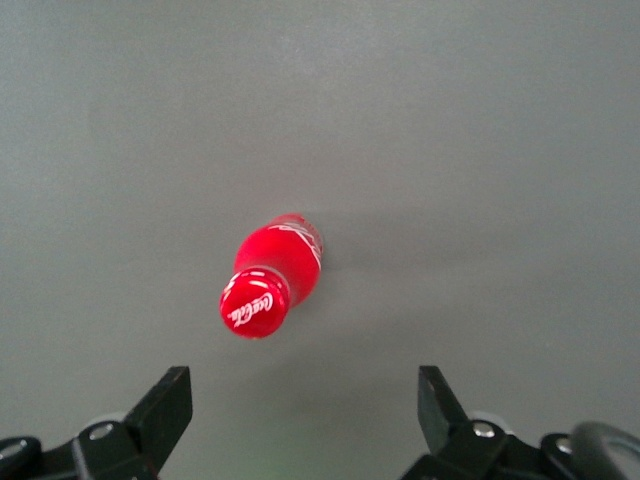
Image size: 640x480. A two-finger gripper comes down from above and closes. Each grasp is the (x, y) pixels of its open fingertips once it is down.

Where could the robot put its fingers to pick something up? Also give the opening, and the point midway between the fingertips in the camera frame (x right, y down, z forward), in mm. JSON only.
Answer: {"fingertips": [[216, 262], [309, 313]], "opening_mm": 50, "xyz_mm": [-29, 23, 184]}

